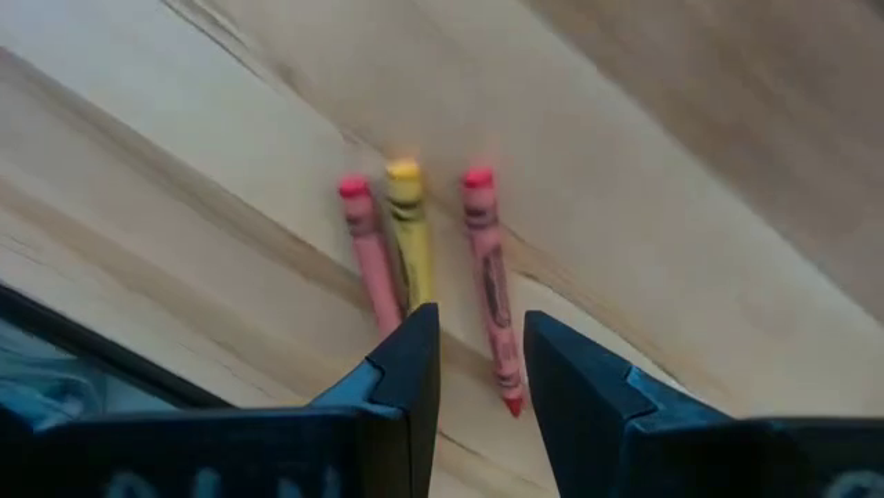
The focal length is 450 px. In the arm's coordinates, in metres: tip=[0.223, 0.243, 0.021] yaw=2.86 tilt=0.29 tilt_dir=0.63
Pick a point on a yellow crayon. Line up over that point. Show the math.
Yellow crayon: at (404, 172)
Going straight down, the gripper lands at: (502, 267)
Error right in the image ≈ -0.028 m
Error up in the image ≈ 0.027 m
Image right, in the arm's axes = (cos(yaw), sin(yaw)) = (cos(2.86), sin(2.86)) = (-0.961, 0.278)
Image up, in the arm's axes = (-sin(yaw), cos(yaw)) = (-0.278, -0.961)
Move = error right * image right + error up * image up = -0.028 * (-0.961, 0.278) + 0.027 * (-0.278, -0.961) = (0.019, -0.034) m
New position = tip + move = (0.223, 0.243) + (0.019, -0.034) = (0.242, 0.209) m
Length of the move = sqrt(0.019^2 + (-0.034)^2) = 0.039 m
Lined up to begin with (within 0.02 m)? 0.039 >= 0.02, so no
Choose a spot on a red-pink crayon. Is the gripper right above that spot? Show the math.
Red-pink crayon: at (479, 195)
Going straight down, the gripper lands at: (502, 267)
Error right in the image ≈ -0.007 m
Error up in the image ≈ 0.022 m
Image right, in the arm's axes = (cos(yaw), sin(yaw)) = (cos(2.86), sin(2.86)) = (-0.961, 0.278)
Image up, in the arm's axes = (-sin(yaw), cos(yaw)) = (-0.278, -0.961)
Move = error right * image right + error up * image up = -0.007 * (-0.961, 0.278) + 0.022 * (-0.278, -0.961) = (0.001, -0.023) m
New position = tip + move = (0.223, 0.243) + (0.001, -0.023) = (0.224, 0.220) m
Length of the move = sqrt(0.001^2 + (-0.023)^2) = 0.023 m
Lined up (within 0.02 m)? 0.023 >= 0.02, so no
